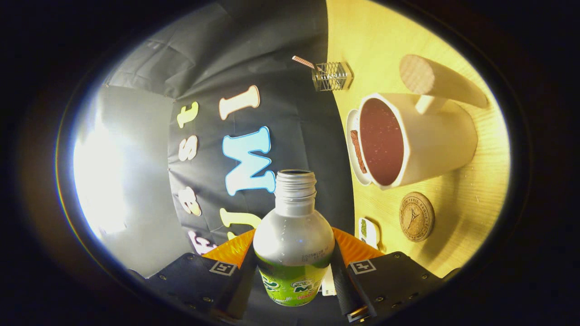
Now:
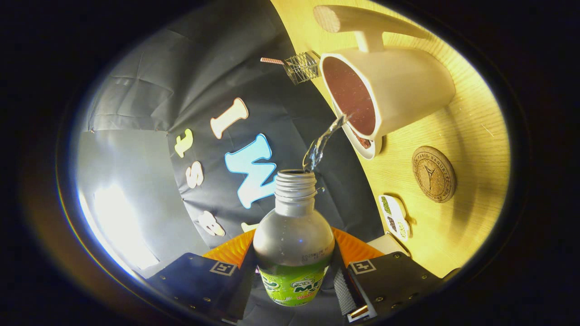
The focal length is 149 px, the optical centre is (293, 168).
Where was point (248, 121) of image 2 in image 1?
[257, 110]
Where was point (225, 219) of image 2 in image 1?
[205, 200]
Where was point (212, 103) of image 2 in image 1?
[227, 83]
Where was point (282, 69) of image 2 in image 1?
[308, 71]
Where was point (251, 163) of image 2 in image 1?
[248, 152]
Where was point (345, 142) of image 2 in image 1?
[343, 157]
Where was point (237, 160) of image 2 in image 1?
[235, 145]
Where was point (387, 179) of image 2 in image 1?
[372, 206]
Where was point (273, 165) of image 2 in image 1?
[268, 160]
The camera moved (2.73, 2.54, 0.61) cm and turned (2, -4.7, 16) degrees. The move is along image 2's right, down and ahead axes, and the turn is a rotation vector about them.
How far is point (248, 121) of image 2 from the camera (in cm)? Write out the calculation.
Match in image 1: (257, 110)
Lens distortion: too large to triangulate
Estimated depth ≈ 73.4 cm
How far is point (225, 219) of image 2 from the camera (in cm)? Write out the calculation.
Match in image 1: (205, 200)
Lens distortion: too large to triangulate
Estimated depth ≈ 80.3 cm
